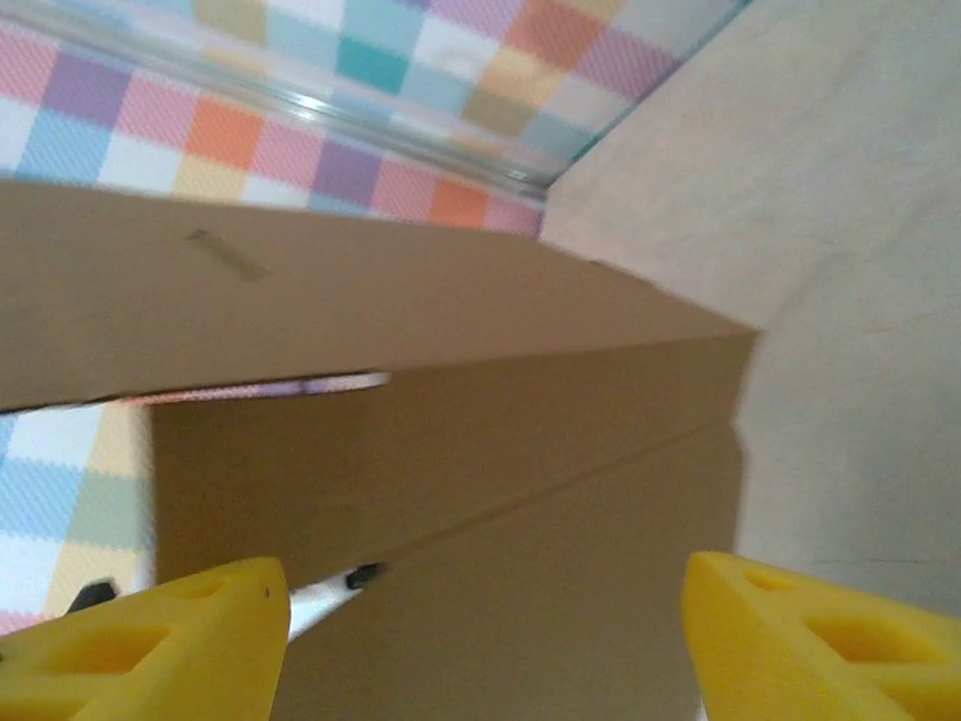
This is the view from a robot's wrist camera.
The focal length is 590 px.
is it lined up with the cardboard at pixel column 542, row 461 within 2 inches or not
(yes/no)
Yes
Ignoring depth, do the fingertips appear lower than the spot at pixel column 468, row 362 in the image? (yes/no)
Yes
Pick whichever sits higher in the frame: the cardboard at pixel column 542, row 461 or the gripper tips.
The cardboard at pixel column 542, row 461
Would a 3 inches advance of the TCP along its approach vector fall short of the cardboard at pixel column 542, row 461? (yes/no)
No
